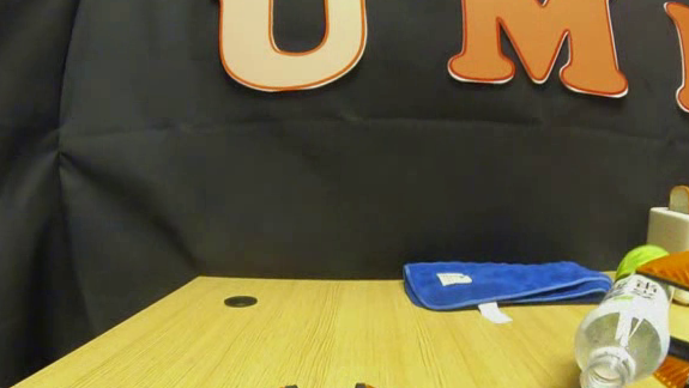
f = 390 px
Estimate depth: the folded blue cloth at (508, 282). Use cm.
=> 57.7 cm
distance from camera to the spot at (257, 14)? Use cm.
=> 63.4 cm
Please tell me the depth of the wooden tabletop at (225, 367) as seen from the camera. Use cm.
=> 36.2 cm
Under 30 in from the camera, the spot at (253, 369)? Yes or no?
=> yes
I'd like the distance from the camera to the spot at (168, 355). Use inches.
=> 14.7 in
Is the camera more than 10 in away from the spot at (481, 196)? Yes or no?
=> yes
